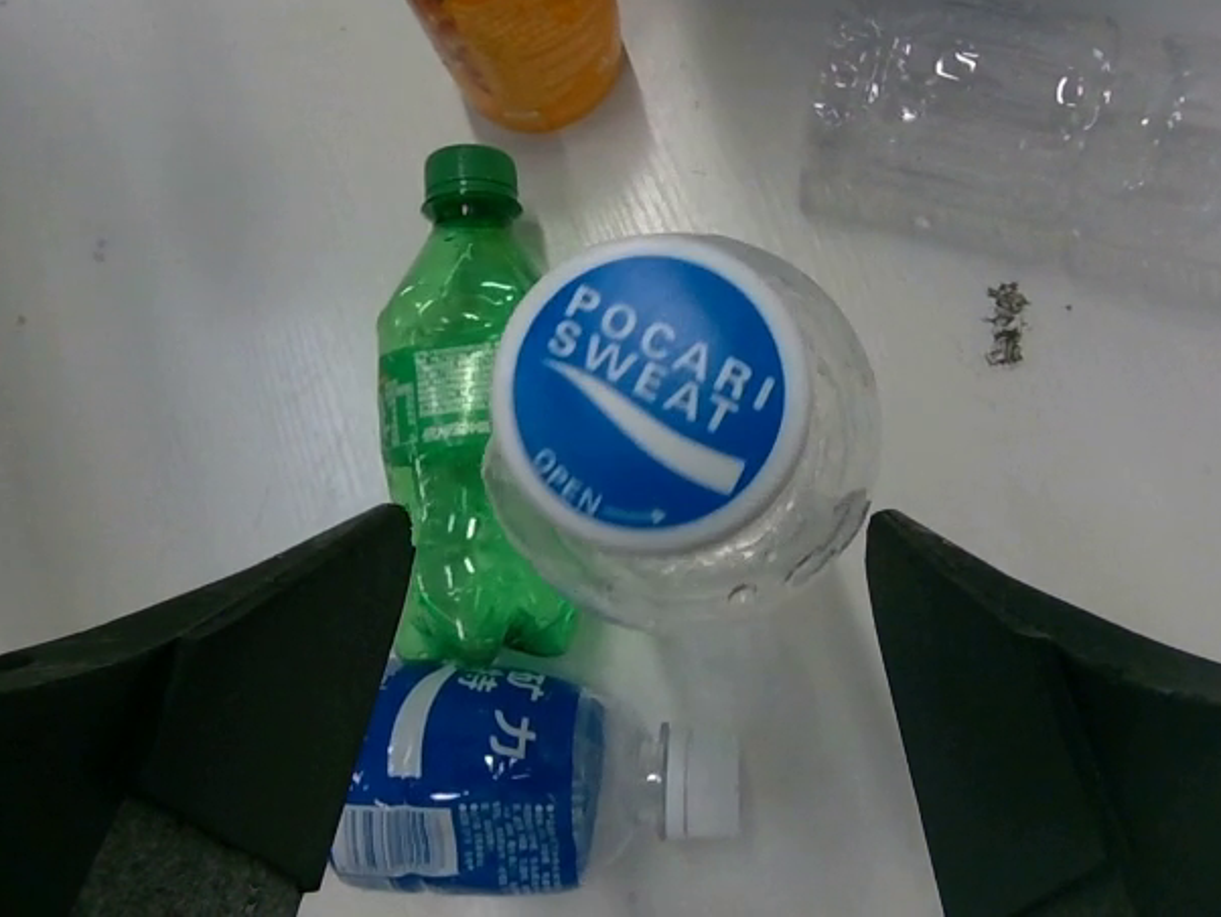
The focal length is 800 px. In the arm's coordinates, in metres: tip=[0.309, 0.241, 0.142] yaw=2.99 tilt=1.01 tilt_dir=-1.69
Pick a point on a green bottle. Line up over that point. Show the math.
Green bottle: at (477, 601)
Where the gripper would land: (633, 526)
Gap right in the image ~ -0.053 m
Gap up in the image ~ -0.020 m
Image right, in the arm's axes = (cos(yaw), sin(yaw)) = (cos(2.99), sin(2.99)) = (-0.989, 0.151)
Image up, in the arm's axes = (-sin(yaw), cos(yaw)) = (-0.151, -0.989)
Move = gap right * image right + gap up * image up = -0.053 * (-0.989, 0.151) + (-0.020) * (-0.151, -0.989) = (0.055, 0.012) m
Goal = tip + move = (0.309, 0.241) + (0.055, 0.012) = (0.364, 0.253) m
Length of the move = sqrt(0.055**2 + 0.012**2) = 0.056 m
Lined up already (within 0.02 m)? 0.056 >= 0.02, so no
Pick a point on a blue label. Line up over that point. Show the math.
Blue label: at (650, 390)
Where the gripper would land: (633, 526)
Gap right in the image ~ 0.009 m
Gap up in the image ~ 0.012 m
Image right, in the arm's axes = (cos(yaw), sin(yaw)) = (cos(2.99), sin(2.99)) = (-0.989, 0.151)
Image up, in the arm's axes = (-sin(yaw), cos(yaw)) = (-0.151, -0.989)
Move = gap right * image right + gap up * image up = 0.009 * (-0.989, 0.151) + 0.012 * (-0.151, -0.989) = (-0.011, -0.011) m
Goal = tip + move = (0.309, 0.241) + (-0.011, -0.011) = (0.298, 0.230) m
Length of the move = sqrt((-0.011)**2 + (-0.011)**2) = 0.016 m
Lined up already (within 0.02 m)? 0.016 < 0.02, so yes
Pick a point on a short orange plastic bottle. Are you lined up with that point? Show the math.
Short orange plastic bottle: at (518, 19)
Where the gripper would land: (633, 526)
Gap right in the image ~ -0.042 m
Gap up in the image ~ 0.147 m
Image right, in the arm's axes = (cos(yaw), sin(yaw)) = (cos(2.99), sin(2.99)) = (-0.989, 0.151)
Image up, in the arm's axes = (-sin(yaw), cos(yaw)) = (-0.151, -0.989)
Move = gap right * image right + gap up * image up = -0.042 * (-0.989, 0.151) + 0.147 * (-0.151, -0.989) = (0.019, -0.152) m
Goal = tip + move = (0.309, 0.241) + (0.019, -0.152) = (0.328, 0.089) m
Length of the move = sqrt(0.019**2 + (-0.152)**2) = 0.153 m
Lined up (within 0.02 m)? 0.153 >= 0.02, so no
